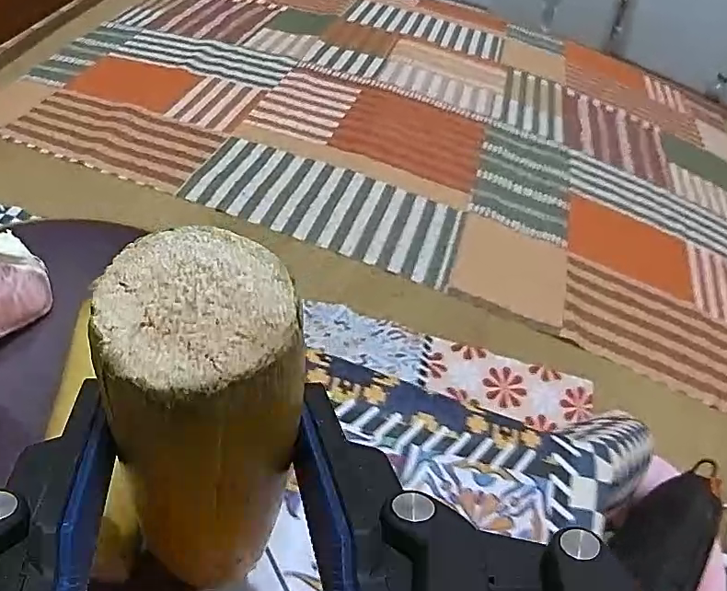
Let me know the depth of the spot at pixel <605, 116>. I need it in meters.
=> approx. 0.852 m
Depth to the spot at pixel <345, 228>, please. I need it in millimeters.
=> approx. 572 mm
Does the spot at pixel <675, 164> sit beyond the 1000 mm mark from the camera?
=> no
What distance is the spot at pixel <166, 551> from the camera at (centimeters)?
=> approx. 12.8 cm
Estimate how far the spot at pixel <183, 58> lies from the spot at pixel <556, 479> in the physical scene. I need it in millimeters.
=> approx. 772 mm
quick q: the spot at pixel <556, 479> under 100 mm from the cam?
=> no
